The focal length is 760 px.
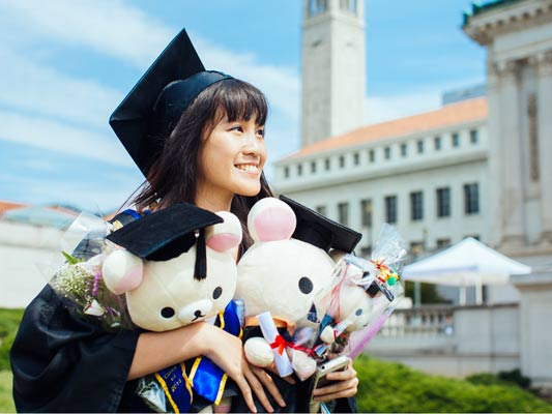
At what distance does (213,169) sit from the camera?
2.96 m

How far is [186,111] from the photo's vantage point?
2.94 meters

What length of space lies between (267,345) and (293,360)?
10cm

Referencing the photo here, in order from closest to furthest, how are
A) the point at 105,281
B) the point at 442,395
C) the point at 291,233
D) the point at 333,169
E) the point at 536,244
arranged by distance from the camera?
1. the point at 105,281
2. the point at 291,233
3. the point at 442,395
4. the point at 536,244
5. the point at 333,169

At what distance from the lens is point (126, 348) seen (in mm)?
2524

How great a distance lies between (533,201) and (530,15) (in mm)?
7125

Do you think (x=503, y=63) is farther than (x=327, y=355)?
Yes

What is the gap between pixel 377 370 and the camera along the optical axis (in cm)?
1261

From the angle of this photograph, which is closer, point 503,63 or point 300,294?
point 300,294

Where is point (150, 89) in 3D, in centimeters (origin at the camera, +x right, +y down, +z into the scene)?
(-52, -49, 316)

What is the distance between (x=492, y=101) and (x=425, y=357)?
1459 centimetres

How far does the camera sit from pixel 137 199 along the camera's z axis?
10.4ft

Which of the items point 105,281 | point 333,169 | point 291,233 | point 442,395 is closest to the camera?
point 105,281

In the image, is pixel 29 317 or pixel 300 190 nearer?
pixel 29 317

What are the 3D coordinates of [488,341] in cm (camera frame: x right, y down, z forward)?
(503, 318, 1807)

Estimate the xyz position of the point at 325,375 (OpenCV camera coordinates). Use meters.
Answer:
(0.17, 0.58, 2.63)

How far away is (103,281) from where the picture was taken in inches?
98.6

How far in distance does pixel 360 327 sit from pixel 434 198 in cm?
6378

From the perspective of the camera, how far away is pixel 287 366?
251cm

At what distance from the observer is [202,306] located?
249cm

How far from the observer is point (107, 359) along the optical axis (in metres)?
2.51

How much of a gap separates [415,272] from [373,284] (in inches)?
737

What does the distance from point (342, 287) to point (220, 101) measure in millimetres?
866
